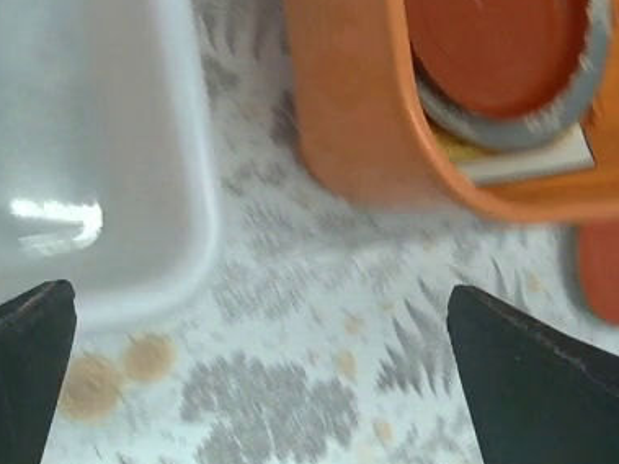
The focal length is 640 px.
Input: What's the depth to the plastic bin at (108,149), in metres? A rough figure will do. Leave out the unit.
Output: 0.38
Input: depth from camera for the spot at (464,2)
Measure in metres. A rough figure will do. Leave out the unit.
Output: 0.44
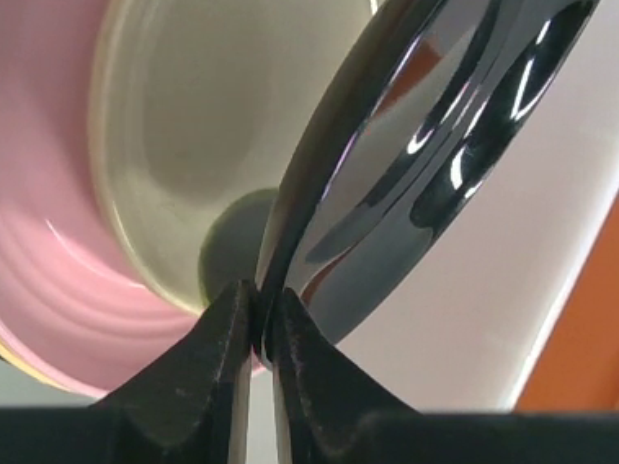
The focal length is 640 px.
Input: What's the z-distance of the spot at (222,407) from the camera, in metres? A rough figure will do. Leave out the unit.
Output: 0.09
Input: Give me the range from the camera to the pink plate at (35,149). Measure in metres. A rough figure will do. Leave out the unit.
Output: 0.15
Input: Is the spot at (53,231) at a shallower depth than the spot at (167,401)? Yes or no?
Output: No
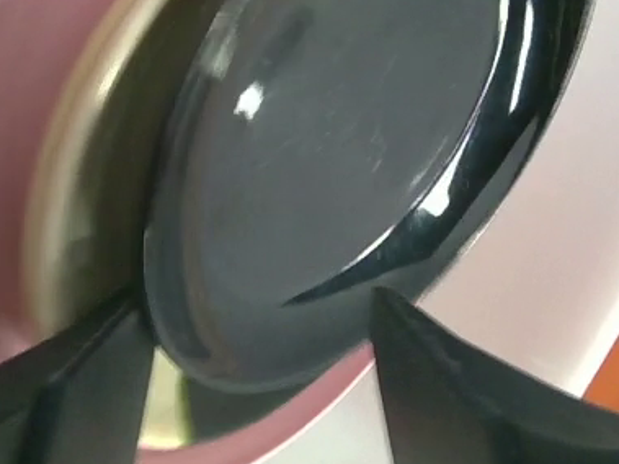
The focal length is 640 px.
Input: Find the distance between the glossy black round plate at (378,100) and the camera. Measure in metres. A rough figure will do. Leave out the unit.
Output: 0.15
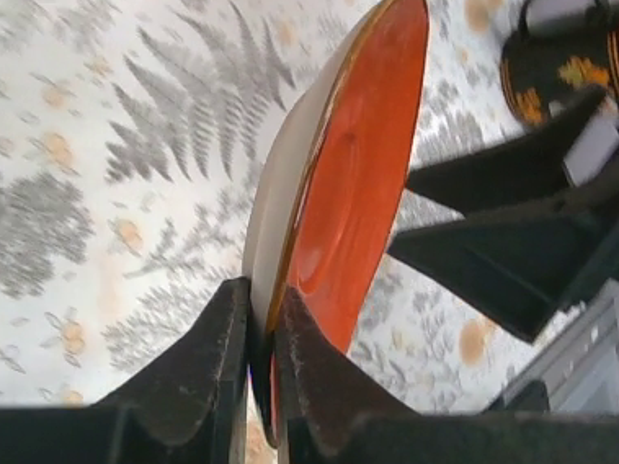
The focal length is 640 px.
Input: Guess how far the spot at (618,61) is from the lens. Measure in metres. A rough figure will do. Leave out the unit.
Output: 0.55
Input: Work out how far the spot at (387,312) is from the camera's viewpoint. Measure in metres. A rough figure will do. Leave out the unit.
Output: 0.50
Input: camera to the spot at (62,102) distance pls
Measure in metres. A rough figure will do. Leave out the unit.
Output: 0.32
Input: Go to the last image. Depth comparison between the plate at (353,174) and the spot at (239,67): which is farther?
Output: spot at (239,67)
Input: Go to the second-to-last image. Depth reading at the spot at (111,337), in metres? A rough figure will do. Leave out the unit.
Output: 0.11
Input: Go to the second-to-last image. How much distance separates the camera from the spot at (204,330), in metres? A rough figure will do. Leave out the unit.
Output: 0.14
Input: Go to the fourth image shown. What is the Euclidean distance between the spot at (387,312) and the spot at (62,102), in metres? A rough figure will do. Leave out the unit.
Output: 0.29
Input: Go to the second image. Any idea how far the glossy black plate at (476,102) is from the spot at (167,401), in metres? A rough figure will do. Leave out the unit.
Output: 0.13
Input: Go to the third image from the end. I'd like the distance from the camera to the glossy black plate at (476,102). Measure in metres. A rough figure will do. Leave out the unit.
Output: 0.18
